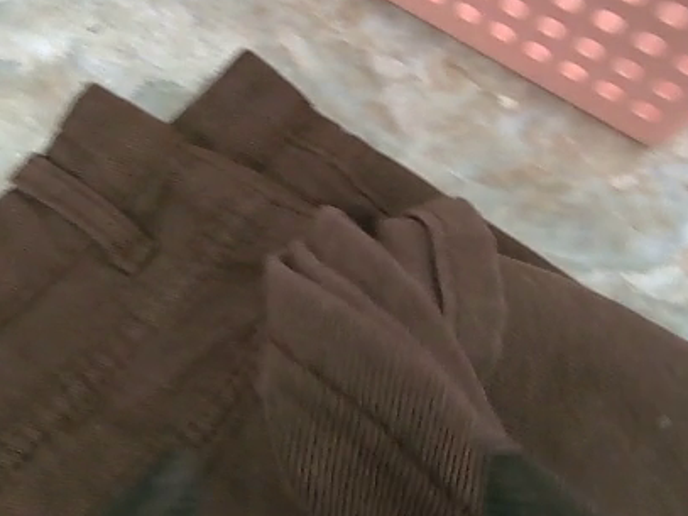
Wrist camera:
<question>I need to know: is the point at (14, 298) over 10 centimetres from the camera?</question>
<answer>yes</answer>
<question>How far into the scene is the point at (675, 264), counting from the camera?</question>
<answer>about 24.9 centimetres</answer>
<question>Report the depth value at the point at (300, 88).</question>
<answer>about 26.0 centimetres</answer>
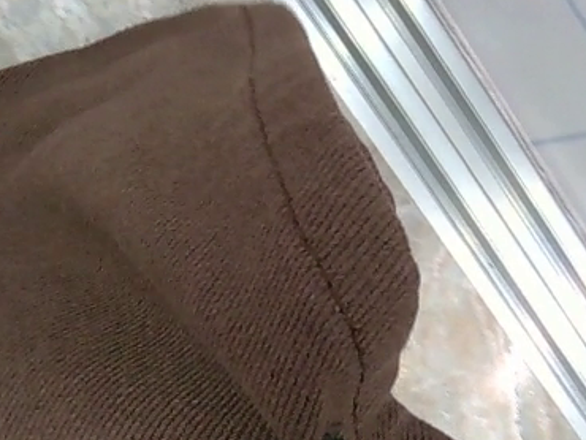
<question>I need to know: is the point at (487, 206) over 50 centimetres from the camera?</question>
<answer>no</answer>
<question>How far into the scene is the point at (57, 423), counting from the camera?</question>
<answer>about 10.5 centimetres</answer>
<question>Report the depth value at the point at (320, 15).</question>
<answer>about 22.1 centimetres</answer>
